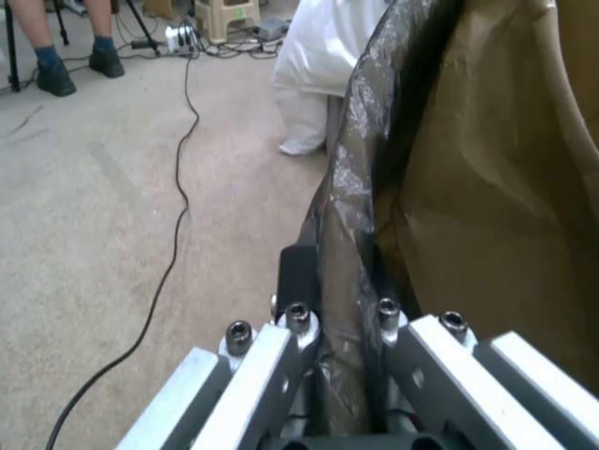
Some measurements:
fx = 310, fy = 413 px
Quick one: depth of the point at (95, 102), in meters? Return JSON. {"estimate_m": 1.355}
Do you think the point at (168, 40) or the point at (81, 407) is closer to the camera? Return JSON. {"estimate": "point at (81, 407)"}
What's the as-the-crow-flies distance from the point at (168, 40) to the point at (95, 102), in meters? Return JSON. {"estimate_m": 0.585}
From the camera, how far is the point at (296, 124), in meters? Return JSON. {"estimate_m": 1.040}
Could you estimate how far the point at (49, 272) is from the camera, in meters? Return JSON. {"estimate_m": 0.727}
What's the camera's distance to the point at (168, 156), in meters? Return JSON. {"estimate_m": 1.069}
